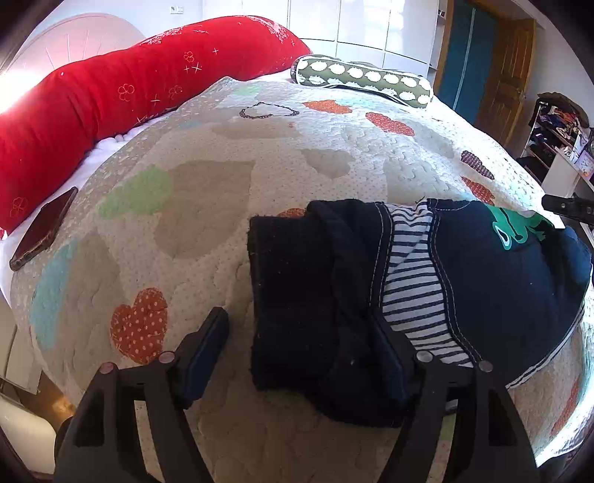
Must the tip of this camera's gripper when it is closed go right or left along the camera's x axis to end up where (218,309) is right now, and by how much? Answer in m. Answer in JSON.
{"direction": "left", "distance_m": 0.039}

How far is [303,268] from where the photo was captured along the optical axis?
0.360 feet

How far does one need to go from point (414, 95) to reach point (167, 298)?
0.70m

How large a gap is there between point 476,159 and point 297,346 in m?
0.45

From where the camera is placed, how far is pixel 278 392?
0.315 ft

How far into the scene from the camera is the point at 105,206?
0.17 meters

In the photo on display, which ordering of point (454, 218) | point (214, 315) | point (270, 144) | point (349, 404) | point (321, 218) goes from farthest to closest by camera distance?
point (270, 144) > point (454, 218) > point (321, 218) > point (214, 315) > point (349, 404)

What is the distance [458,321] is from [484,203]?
189 millimetres

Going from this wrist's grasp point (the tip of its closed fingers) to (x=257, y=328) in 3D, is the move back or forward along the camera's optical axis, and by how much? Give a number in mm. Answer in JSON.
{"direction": "back", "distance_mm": 38}

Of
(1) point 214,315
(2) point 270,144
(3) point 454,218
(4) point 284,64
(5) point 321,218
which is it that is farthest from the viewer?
(4) point 284,64

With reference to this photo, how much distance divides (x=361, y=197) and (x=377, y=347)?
0.14m

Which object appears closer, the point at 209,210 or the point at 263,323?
the point at 263,323

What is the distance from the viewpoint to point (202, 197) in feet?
0.59

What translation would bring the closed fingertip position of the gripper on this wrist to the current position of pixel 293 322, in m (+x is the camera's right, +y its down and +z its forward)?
(0.000, -0.003, -0.035)

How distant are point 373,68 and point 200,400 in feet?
2.45

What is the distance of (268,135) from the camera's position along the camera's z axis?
10.34 inches

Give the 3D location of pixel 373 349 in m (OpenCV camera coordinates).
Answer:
(0.035, 0.044, 0.091)

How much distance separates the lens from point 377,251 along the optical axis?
0.13 metres

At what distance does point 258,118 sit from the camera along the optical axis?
310 mm

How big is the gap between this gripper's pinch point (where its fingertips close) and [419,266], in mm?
84

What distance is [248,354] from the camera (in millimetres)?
106

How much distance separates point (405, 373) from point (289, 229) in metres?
0.09

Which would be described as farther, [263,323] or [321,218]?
[321,218]

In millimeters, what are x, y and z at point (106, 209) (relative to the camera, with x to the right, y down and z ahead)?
(-184, -39, 163)

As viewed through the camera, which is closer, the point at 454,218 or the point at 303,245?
the point at 303,245

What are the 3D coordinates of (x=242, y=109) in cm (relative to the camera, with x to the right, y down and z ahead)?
(-9.6, -25.5, 35.1)

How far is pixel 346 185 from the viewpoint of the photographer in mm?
198
